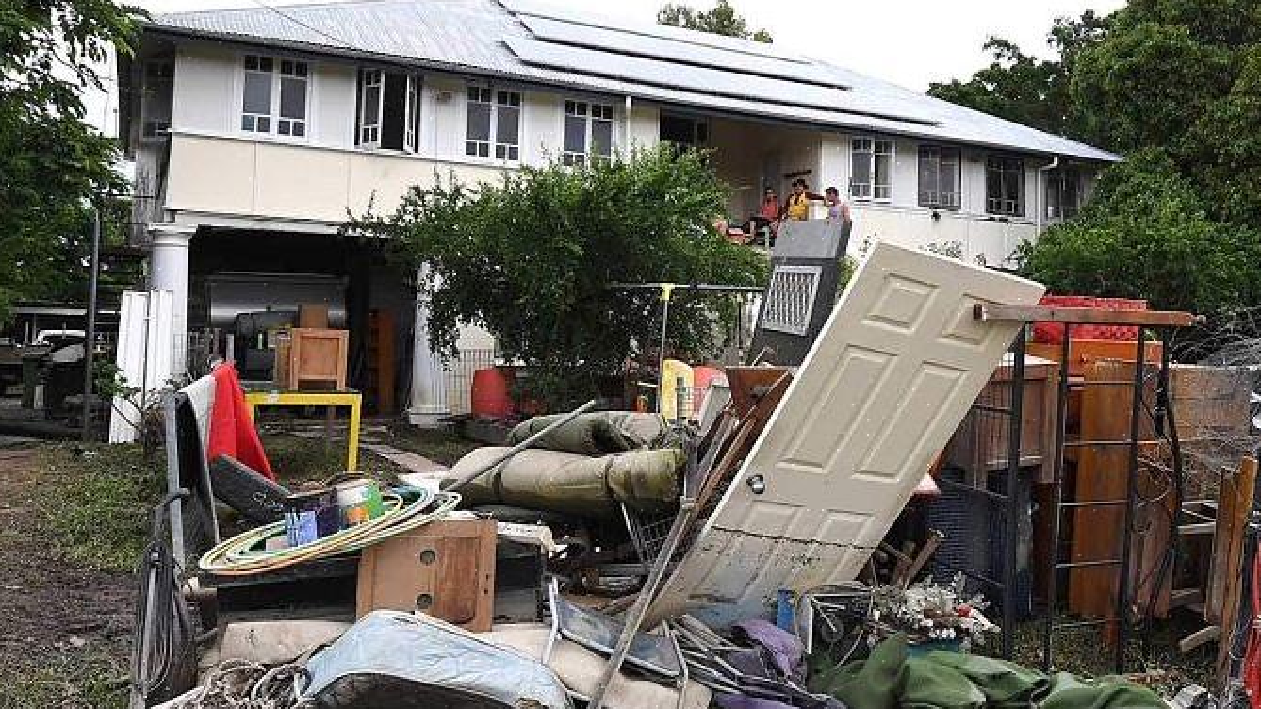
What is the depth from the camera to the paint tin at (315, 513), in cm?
489.5
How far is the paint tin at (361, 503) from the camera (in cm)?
508.2
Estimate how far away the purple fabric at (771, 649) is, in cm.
498.8
